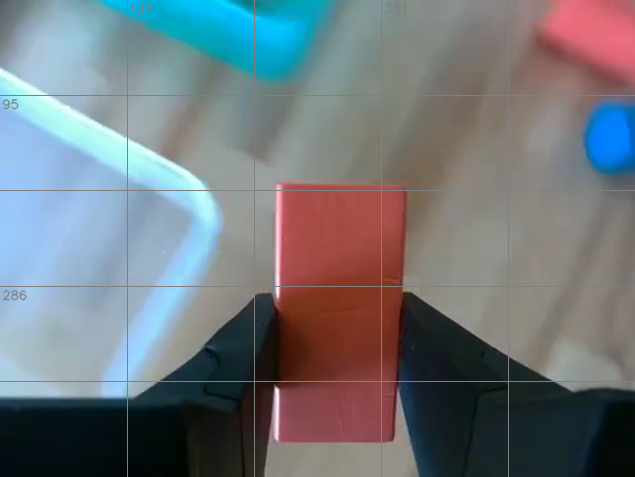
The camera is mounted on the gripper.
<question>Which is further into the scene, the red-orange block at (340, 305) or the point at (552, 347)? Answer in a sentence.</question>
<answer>Checking the red-orange block at (340, 305) against the point at (552, 347), the farther from the camera turns out to be the point at (552, 347).</answer>
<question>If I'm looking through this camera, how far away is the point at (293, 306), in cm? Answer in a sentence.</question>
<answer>The distance from the camera to the point at (293, 306) is 9.2 centimetres.</answer>
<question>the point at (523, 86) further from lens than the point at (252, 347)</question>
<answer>Yes</answer>
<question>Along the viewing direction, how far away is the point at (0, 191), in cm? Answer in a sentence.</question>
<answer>The estimated depth of the point at (0, 191) from the camera is 21.7 centimetres.</answer>
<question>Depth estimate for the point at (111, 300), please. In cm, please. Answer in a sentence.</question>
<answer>The point at (111, 300) appears at a camera distance of 21.4 centimetres.</answer>
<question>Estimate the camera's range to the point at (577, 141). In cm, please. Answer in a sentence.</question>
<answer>From the lens, the point at (577, 141) is about 24.2 centimetres away.</answer>
